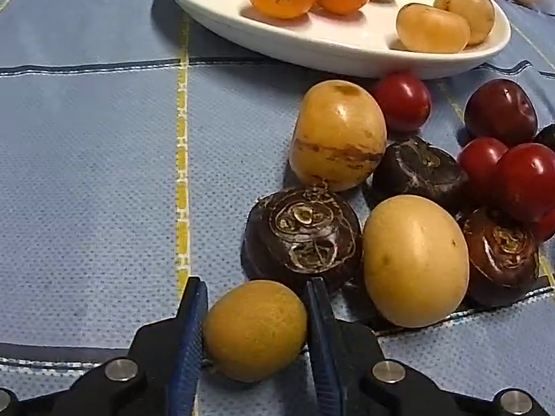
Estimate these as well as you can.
| the small yellow-brown fruit @ <255, 328> measured width (centimeters) | 3 |
| estimated depth of the small yellow-brown fruit @ <255, 328> (centimeters) | 10 |
